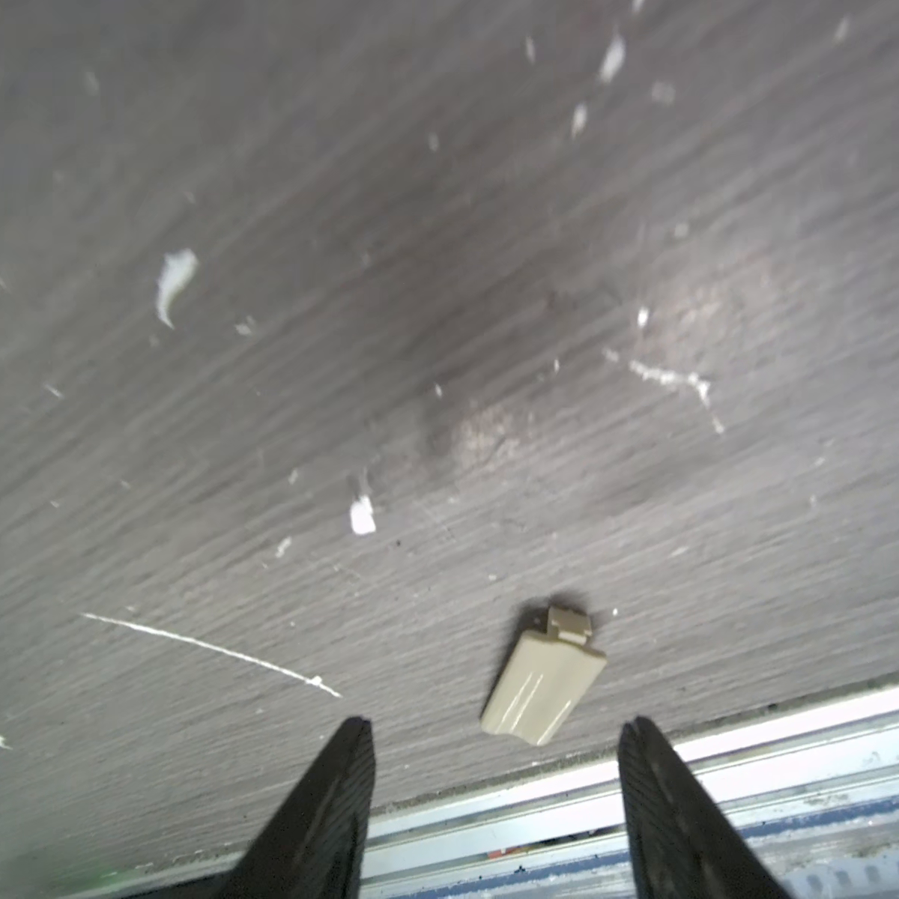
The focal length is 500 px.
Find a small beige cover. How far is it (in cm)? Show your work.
Pixel: (544, 676)
Edges: (508, 660), (582, 697)
Size in the image = √((582 − 508)² + (697 − 660)²) = 83 px
True size ≈ 2.5 cm
Distance = focal length × true size / size in the image = 500 × 2.5 / 83 = 15.1 cm
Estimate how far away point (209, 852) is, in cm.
23.4
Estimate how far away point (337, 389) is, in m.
0.108
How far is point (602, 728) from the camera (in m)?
0.168
